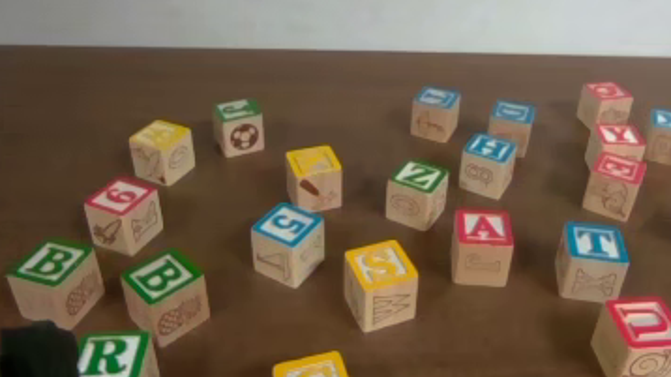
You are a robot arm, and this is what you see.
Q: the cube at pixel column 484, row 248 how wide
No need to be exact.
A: About 3 cm.
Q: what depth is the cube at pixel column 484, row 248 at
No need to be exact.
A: About 33 cm.
